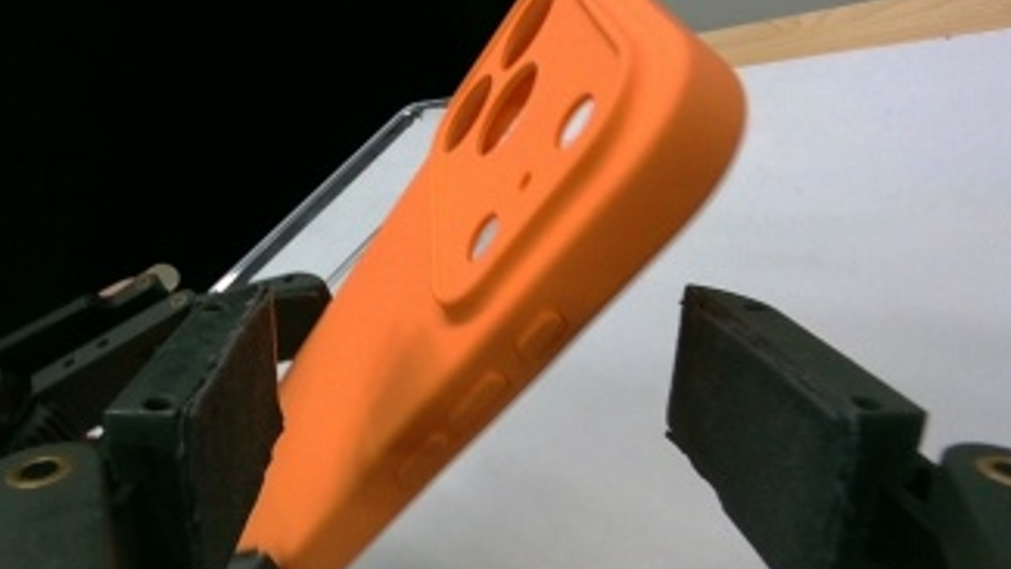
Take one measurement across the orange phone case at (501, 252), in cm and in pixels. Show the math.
Actual size ≈ 11.1 cm
Opposite edges: (278, 565), (671, 16)
Apparent size = √((671 − 278)² + (565 − 16)²) = 675 px
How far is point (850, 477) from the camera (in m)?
0.07
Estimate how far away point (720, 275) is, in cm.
28.6
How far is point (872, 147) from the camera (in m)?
0.29
